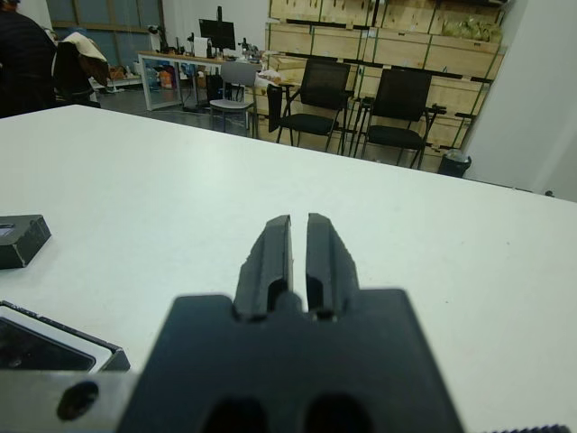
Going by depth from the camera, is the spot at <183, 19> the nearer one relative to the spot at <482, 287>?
No

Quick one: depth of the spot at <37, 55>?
139.9 cm

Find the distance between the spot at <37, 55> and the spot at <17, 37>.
12.7 cm

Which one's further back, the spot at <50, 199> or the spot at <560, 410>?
The spot at <50, 199>

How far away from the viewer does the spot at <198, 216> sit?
34.1 cm

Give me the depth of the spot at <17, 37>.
127.7 cm

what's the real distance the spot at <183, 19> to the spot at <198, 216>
468.6 cm

